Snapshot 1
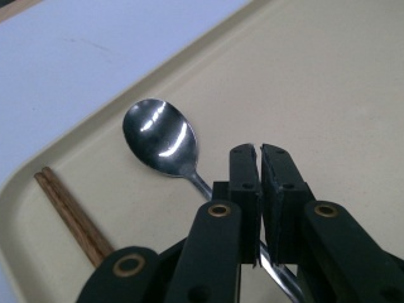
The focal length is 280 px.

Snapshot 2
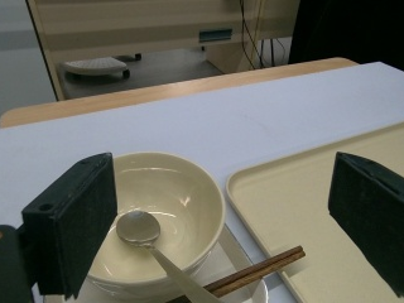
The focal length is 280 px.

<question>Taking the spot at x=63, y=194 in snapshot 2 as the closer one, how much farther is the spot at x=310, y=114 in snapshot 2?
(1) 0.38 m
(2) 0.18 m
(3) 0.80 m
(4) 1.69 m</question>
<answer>1</answer>
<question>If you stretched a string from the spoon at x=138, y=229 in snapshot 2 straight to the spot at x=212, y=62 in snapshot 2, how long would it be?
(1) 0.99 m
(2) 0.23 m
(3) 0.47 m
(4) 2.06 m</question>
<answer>4</answer>
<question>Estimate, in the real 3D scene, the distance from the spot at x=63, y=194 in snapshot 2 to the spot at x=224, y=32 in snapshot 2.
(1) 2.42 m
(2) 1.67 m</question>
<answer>2</answer>
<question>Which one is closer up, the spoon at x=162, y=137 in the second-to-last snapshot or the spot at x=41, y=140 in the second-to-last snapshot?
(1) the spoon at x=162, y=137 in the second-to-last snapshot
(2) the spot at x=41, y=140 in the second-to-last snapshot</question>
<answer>1</answer>
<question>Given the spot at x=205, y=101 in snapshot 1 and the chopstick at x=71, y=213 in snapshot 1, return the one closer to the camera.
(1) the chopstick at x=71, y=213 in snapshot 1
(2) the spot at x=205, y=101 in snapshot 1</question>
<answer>1</answer>
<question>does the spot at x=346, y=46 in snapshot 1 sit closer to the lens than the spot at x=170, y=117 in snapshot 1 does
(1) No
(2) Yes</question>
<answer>1</answer>
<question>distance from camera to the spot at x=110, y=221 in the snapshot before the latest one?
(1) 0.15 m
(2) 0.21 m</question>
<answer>1</answer>
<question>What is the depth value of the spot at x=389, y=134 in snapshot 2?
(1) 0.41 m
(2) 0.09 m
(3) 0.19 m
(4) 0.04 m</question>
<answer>1</answer>
